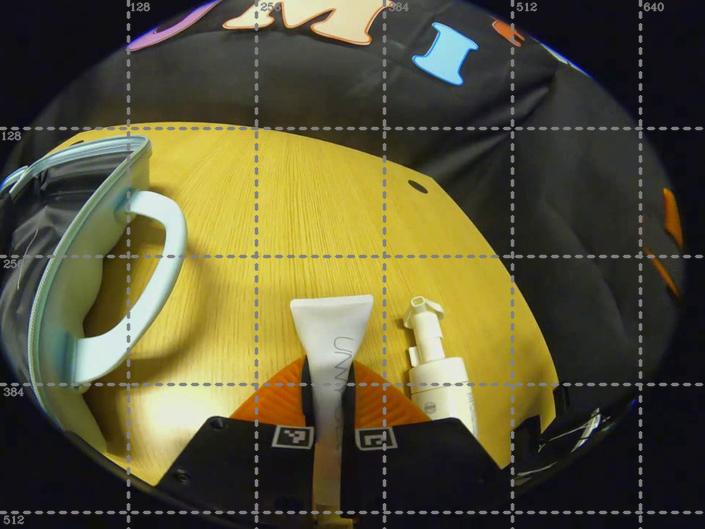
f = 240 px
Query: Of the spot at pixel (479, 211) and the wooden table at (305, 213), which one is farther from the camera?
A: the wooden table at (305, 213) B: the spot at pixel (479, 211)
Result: B
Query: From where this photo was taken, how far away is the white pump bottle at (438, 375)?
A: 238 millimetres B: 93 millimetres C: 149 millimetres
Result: C
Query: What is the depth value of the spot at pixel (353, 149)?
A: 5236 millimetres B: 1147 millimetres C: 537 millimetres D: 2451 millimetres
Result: C
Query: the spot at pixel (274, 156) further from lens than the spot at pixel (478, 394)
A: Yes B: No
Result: A
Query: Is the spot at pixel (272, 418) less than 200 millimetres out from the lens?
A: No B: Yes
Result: B
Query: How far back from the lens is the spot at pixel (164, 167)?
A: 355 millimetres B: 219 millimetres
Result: B
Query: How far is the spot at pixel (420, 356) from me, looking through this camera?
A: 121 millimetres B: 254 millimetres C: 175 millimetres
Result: C
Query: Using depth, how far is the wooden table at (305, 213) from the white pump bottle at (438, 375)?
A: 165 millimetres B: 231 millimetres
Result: B
